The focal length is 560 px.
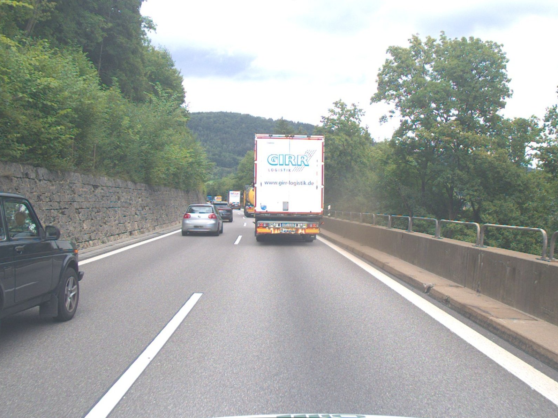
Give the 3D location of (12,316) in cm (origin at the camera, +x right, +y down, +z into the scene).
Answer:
(-273, 105, 584)

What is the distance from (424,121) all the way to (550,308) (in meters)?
23.5

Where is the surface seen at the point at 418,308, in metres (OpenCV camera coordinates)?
(2.09, 1.42, 8.39)

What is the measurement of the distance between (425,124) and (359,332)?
25084mm

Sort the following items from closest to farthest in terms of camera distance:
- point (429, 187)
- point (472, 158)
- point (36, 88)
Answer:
point (36, 88) < point (472, 158) < point (429, 187)

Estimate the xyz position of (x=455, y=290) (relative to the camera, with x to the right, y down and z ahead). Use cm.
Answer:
(291, 128, 923)

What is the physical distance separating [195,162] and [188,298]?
4098 cm

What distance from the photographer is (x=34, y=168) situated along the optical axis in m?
15.3

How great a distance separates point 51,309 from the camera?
21.5 feet

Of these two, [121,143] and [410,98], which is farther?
[410,98]

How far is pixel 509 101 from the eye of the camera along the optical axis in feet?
95.1

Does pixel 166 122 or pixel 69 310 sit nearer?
pixel 69 310

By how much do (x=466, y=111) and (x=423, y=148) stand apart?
3.53 meters

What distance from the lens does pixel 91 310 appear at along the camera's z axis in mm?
8066

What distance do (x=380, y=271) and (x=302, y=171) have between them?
762 centimetres

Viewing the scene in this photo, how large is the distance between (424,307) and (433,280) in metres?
2.12

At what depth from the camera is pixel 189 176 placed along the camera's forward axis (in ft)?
153

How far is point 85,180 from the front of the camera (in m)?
19.4

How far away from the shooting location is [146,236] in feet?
82.8

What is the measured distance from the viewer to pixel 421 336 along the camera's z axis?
655 centimetres

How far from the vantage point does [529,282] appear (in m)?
7.63

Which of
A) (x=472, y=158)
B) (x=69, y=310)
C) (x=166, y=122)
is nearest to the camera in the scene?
(x=69, y=310)
